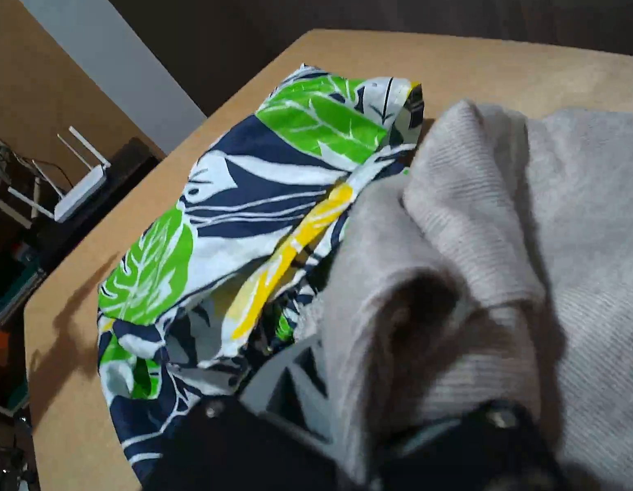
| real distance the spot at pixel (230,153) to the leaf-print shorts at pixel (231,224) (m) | 0.072 |
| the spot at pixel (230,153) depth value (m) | 0.312 |
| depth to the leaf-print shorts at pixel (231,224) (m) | 0.271 |
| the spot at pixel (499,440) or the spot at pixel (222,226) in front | spot at pixel (499,440) |
